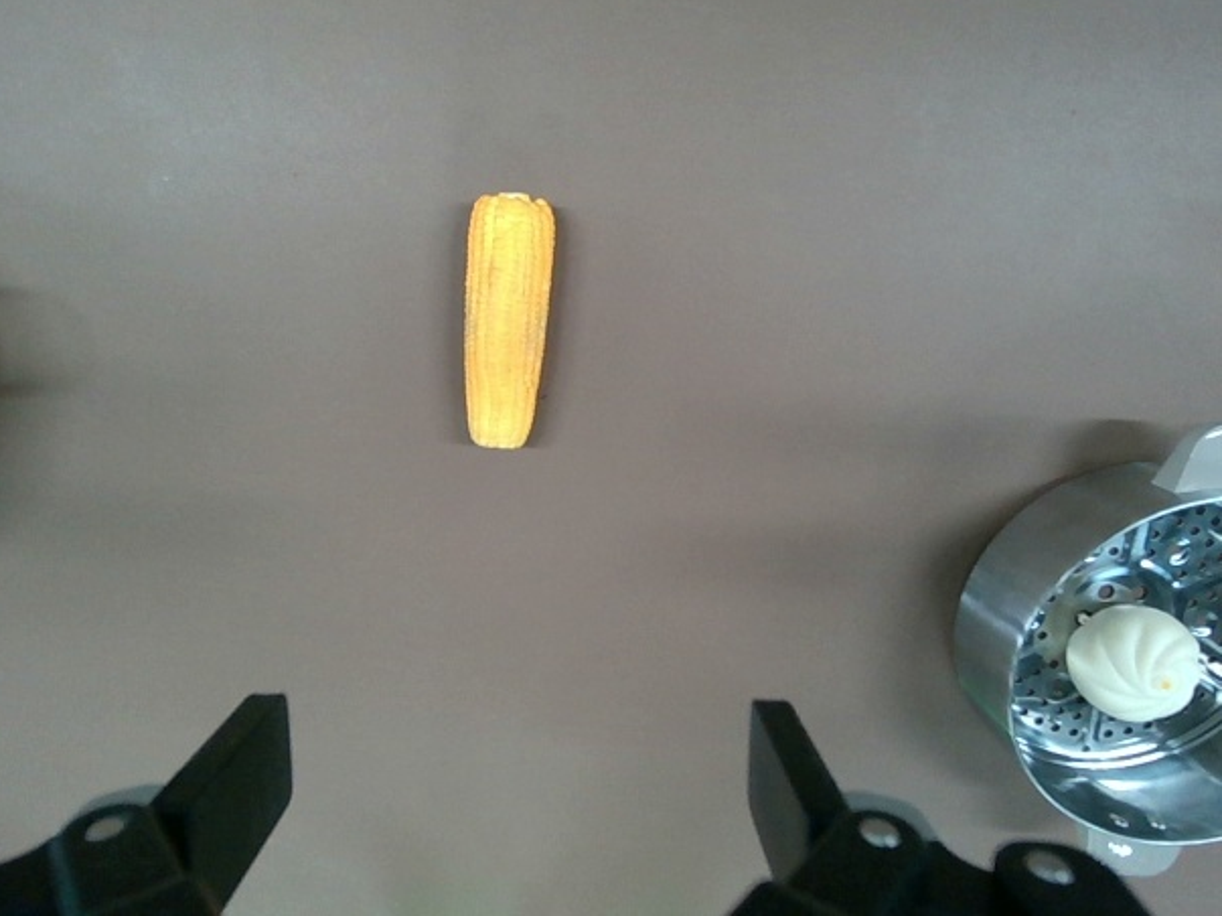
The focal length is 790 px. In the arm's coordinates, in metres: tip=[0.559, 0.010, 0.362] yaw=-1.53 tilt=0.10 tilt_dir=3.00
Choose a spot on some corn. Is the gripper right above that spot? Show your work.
Corn: at (513, 227)
Where the gripper would land: (566, 407)
Error right in the picture: about -0.027 m
Error up in the picture: about 0.114 m
Picture right, in the arm's axes = (cos(yaw), sin(yaw)) = (cos(-1.53), sin(-1.53)) = (0.041, -0.999)
Picture up, in the arm's axes = (-sin(yaw), cos(yaw)) = (0.999, 0.041)
Move = error right * picture right + error up * picture up = -0.027 * (0.041, -0.999) + 0.114 * (0.999, 0.041) = (0.113, 0.032) m
New position = tip + move = (0.559, 0.010) + (0.113, 0.032) = (0.672, 0.042) m
Length of the move = sqrt(0.113^2 + 0.032^2) = 0.117 m
Lined up (within 0.02 m)? 0.117 >= 0.02, so no
